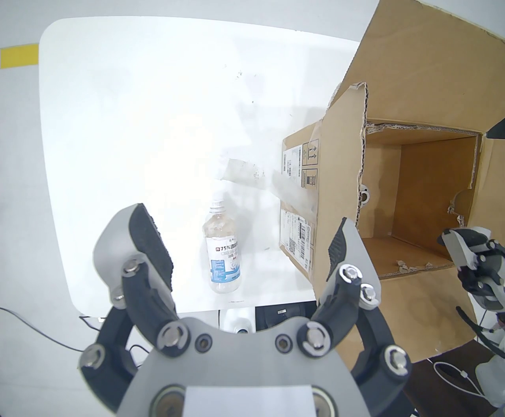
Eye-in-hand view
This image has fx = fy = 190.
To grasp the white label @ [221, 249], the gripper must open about 56 mm.
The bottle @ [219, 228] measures 58 mm across.
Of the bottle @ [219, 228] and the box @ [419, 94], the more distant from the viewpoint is the bottle.
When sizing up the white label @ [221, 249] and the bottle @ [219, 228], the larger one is the bottle.
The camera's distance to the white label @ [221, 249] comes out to 351 mm.
